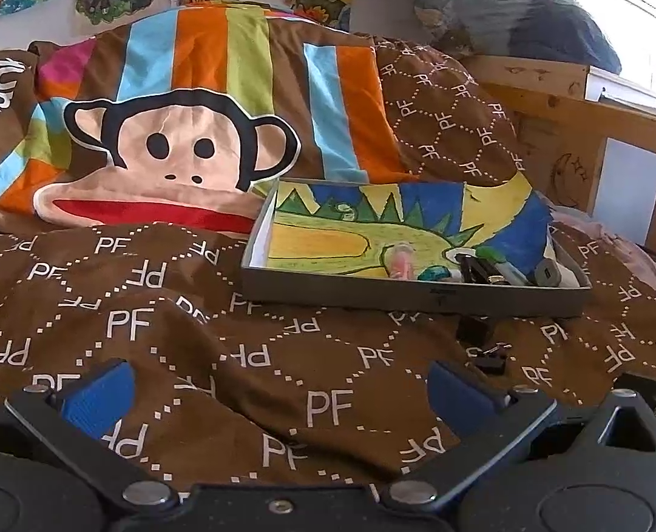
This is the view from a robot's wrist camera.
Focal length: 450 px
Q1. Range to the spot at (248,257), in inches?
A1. around 17.1 in

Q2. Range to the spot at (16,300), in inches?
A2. around 12.5 in

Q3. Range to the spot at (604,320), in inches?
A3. around 17.0 in

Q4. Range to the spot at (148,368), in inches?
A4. around 11.1 in

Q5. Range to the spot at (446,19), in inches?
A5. around 40.8 in

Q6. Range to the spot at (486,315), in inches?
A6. around 16.8 in

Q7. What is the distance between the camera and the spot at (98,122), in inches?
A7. around 21.9 in

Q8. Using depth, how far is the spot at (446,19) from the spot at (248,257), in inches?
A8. around 37.8 in

